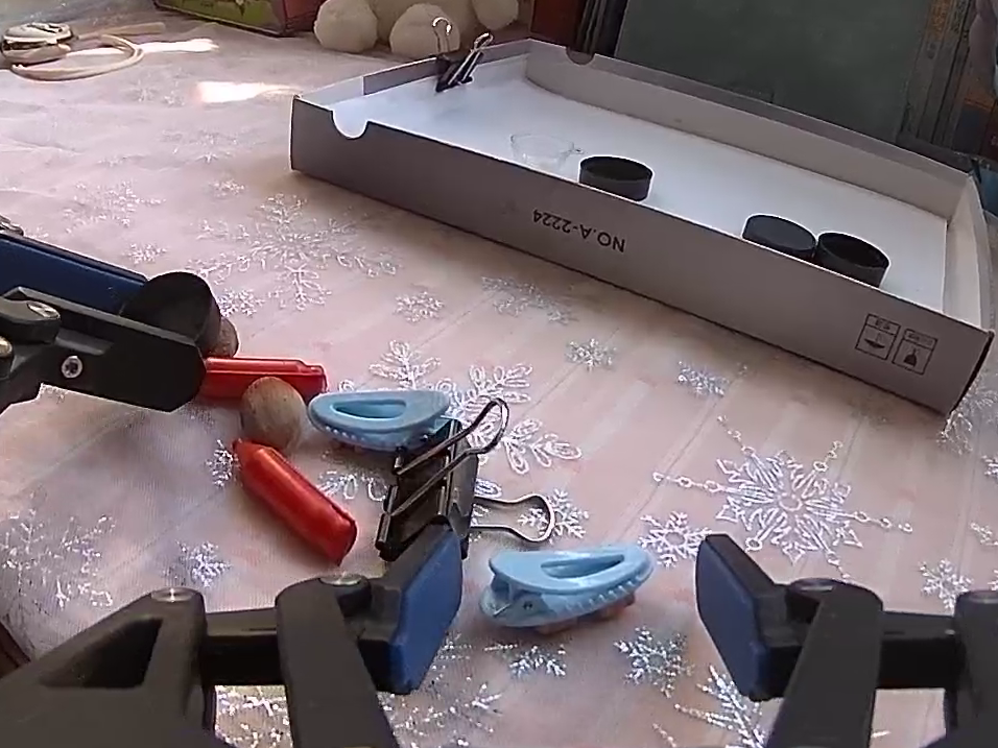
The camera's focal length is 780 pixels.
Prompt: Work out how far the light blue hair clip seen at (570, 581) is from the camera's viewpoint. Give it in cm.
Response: 16.1 centimeters.

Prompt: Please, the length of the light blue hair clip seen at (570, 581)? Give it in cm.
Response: 3.5 centimeters.

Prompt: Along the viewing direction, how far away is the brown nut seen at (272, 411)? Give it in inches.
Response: 7.3 inches.

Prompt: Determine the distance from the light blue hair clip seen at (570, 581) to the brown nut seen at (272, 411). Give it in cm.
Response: 8.6 centimeters.

